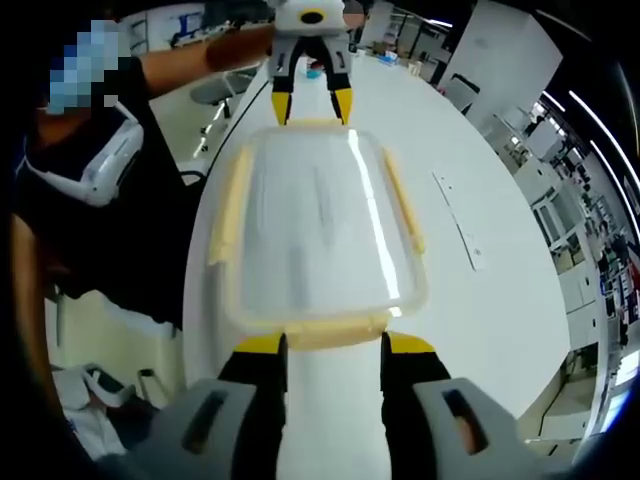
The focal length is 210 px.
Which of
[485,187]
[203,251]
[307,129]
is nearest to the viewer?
[307,129]

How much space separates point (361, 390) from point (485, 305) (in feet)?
1.066

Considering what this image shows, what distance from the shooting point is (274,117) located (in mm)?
523

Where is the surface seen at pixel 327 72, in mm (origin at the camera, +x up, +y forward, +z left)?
(202, 189, 4)

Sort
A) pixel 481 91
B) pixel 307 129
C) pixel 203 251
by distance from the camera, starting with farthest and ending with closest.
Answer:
1. pixel 481 91
2. pixel 203 251
3. pixel 307 129

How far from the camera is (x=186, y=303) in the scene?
26.7cm

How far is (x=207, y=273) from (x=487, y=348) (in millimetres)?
560

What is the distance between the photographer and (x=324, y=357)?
10.72 inches

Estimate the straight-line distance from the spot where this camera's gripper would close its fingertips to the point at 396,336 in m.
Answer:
0.036

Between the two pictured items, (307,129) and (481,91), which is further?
(481,91)

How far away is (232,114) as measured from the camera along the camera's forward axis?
4.989 ft

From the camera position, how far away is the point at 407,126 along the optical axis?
63.8 cm

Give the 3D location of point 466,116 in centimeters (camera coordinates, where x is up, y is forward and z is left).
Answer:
(175.7, 208.7, -188.2)

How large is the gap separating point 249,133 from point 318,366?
546 millimetres

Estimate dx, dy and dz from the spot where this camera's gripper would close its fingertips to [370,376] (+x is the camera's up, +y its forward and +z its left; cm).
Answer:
(-14.6, 14.0, -4.8)

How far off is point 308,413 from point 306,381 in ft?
0.174

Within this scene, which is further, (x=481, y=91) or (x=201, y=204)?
(x=481, y=91)

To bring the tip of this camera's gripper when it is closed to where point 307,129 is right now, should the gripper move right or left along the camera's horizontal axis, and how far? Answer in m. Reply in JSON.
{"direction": "left", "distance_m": 0.038}

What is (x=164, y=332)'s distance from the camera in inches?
15.31

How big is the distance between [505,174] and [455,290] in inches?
30.40

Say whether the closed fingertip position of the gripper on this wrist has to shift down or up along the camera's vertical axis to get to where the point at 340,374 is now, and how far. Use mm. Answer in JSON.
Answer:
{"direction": "down", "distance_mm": 136}

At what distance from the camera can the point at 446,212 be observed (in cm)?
46.0

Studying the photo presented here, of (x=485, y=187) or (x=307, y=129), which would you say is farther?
(x=485, y=187)

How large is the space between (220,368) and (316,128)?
0.345 m

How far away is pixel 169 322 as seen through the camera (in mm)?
415

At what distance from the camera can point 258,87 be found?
0.626 meters

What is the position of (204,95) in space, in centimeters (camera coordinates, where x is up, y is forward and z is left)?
(105.4, 102.3, 90.6)
